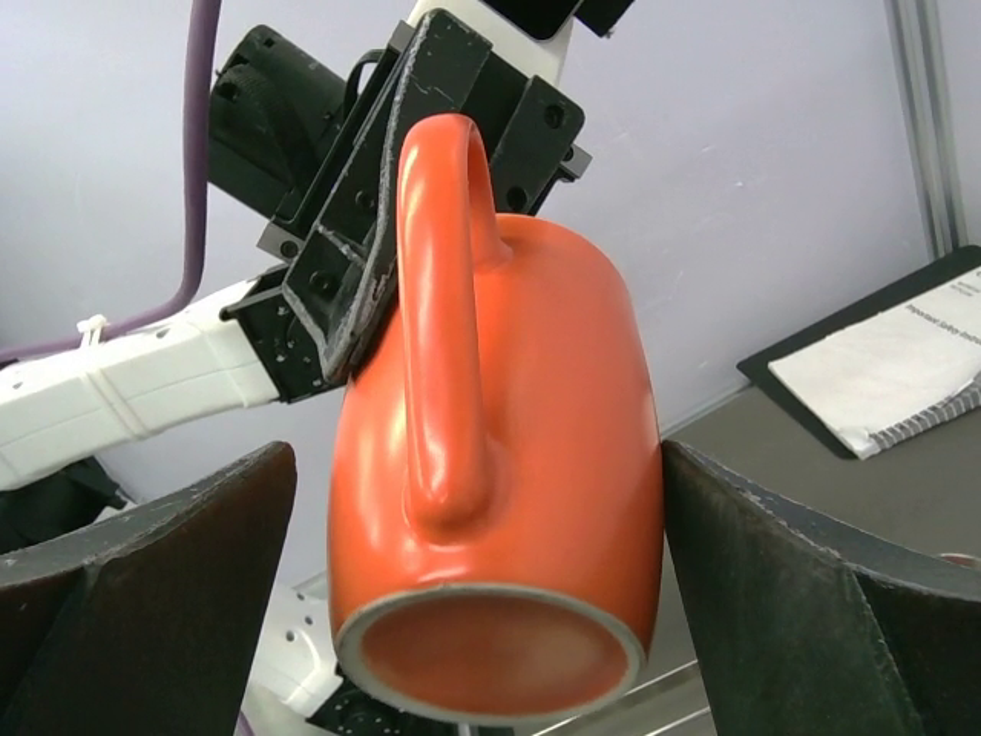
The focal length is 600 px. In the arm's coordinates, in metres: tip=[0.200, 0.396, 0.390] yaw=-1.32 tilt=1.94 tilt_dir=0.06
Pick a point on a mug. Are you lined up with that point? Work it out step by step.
Mug: at (495, 522)
Going straight down, the gripper lands at: (475, 454)
Error right in the picture ≈ 0.012 m
Error up in the picture ≈ -0.049 m
Picture right, in the arm's axes = (cos(yaw), sin(yaw)) = (cos(-1.32), sin(-1.32)) = (0.248, -0.969)
Picture up, in the arm's axes = (-sin(yaw), cos(yaw)) = (0.969, 0.248)
Move = error right * picture right + error up * picture up = 0.012 * (0.248, -0.969) + (-0.049) * (0.969, 0.248) = (-0.045, -0.024) m
Goal = tip + move = (0.200, 0.396) + (-0.045, -0.024) = (0.155, 0.372) m
Distance to move = sqrt((-0.045)^2 + (-0.024)^2) = 0.051 m
Lined up (within 0.02 m)? 0.051 >= 0.02, so no
